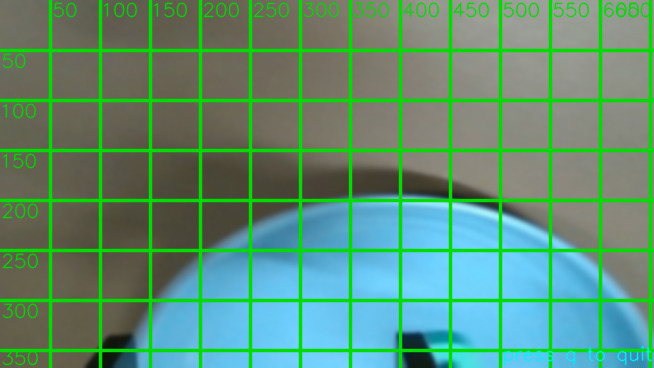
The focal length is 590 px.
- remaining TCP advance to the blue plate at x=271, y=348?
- 6.1 cm
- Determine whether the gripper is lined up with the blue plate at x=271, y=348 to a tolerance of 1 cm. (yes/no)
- no
